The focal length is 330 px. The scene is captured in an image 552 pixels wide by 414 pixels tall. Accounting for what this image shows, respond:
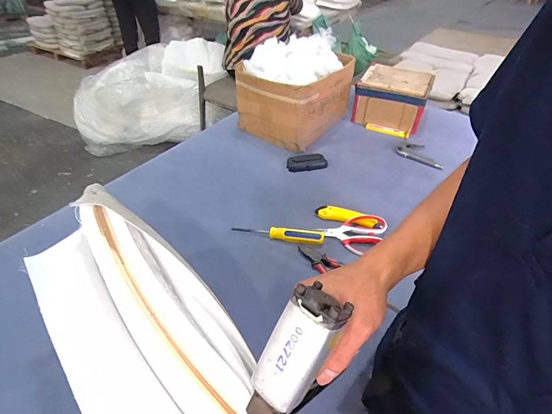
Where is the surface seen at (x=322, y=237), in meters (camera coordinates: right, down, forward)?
(0.098, 0.064, 0.687)

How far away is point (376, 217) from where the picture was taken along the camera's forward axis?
73.4cm

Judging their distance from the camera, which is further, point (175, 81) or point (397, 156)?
point (175, 81)

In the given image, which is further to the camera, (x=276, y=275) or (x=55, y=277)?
(x=276, y=275)

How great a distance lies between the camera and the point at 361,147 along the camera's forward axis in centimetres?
98.9

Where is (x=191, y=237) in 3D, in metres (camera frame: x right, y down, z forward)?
(-0.186, 0.067, 0.721)

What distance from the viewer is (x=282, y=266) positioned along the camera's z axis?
0.660 m

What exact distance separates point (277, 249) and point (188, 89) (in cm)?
208.5

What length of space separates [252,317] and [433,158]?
0.709 m

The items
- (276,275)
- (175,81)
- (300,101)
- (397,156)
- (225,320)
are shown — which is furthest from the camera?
(175,81)

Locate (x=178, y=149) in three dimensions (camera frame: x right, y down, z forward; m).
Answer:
(-0.297, -0.175, 0.996)

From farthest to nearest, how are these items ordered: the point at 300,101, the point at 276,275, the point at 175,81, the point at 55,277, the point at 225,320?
1. the point at 175,81
2. the point at 300,101
3. the point at 276,275
4. the point at 55,277
5. the point at 225,320

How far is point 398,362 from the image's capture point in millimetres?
361

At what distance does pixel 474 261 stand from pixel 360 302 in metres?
0.099

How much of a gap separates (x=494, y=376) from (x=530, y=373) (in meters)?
0.038

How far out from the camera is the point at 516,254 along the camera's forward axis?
22.2 centimetres

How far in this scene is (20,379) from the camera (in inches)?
19.30

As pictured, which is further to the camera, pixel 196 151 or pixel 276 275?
pixel 196 151

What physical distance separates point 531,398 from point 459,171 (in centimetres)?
24.5

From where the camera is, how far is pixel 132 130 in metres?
2.292

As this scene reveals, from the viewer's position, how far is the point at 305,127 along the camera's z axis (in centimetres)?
91.4

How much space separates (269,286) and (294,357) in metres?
0.388

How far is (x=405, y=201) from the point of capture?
838mm
